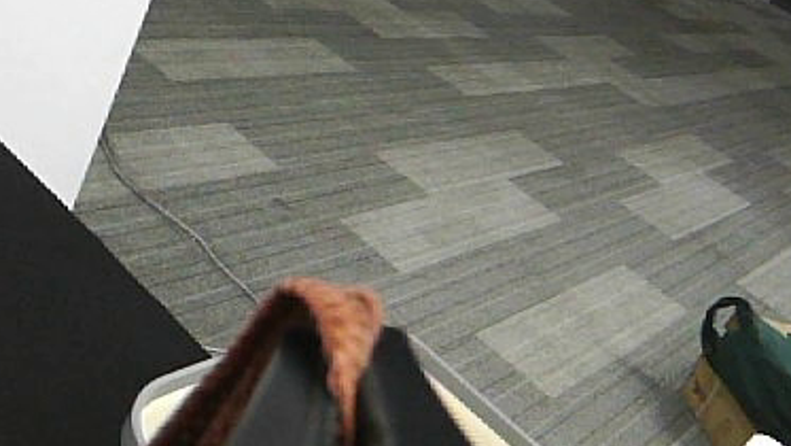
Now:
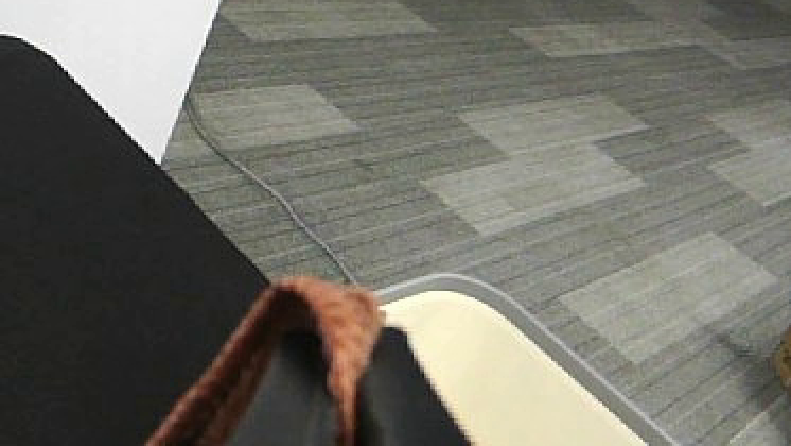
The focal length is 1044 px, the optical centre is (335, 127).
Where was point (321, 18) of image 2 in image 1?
[240, 57]
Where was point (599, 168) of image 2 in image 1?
[515, 204]
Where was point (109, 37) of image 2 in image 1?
[19, 79]
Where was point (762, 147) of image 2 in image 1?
[671, 182]
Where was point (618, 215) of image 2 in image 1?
[534, 250]
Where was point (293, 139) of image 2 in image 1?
[212, 178]
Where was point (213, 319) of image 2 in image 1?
[122, 366]
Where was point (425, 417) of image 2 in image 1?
on the gripper
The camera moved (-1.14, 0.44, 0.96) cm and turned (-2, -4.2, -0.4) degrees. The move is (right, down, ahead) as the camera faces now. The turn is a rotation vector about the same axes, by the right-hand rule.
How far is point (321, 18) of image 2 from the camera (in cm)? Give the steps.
In image 1: (240, 57)
Lens distortion: small
Without the rotation = (240, 57) rotated by (2, 4.2, 0.4) degrees = (317, 20)
Disparity in x = 317 - 321 = -4 px, too small to triangulate
Depth ≈ 349.8 cm
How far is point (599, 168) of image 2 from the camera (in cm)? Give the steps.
In image 1: (515, 204)
Lens distortion: small
Without the rotation = (515, 204) rotated by (2, 4.2, 0.4) degrees = (594, 170)
Disparity in x = 594 - 599 = -5 px, too small to triangulate
Depth ≈ 325.8 cm
